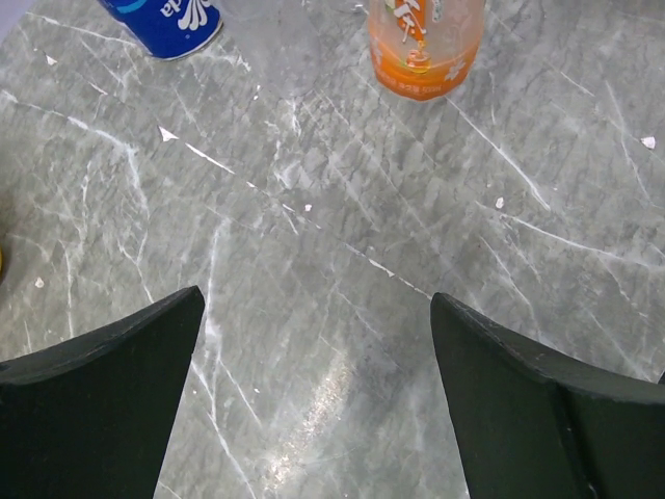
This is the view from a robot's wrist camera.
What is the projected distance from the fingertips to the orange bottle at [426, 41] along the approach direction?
About 5.7 inches along the axis.
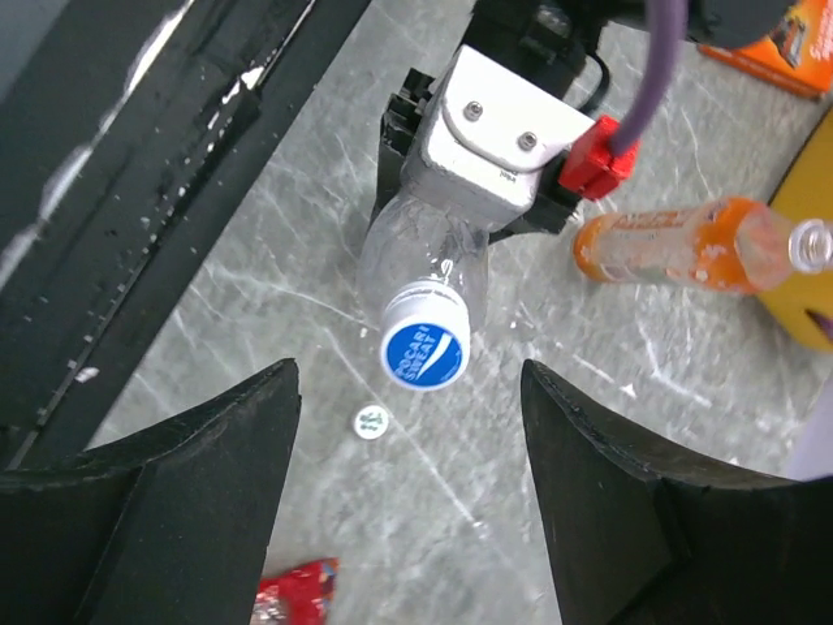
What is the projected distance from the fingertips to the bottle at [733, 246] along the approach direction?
About 6.4 inches along the axis.
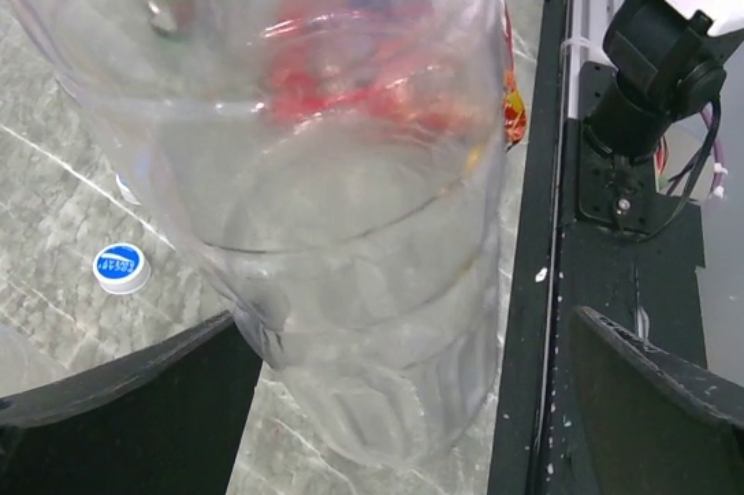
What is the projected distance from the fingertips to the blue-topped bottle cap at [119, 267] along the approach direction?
About 4.8 inches along the axis.
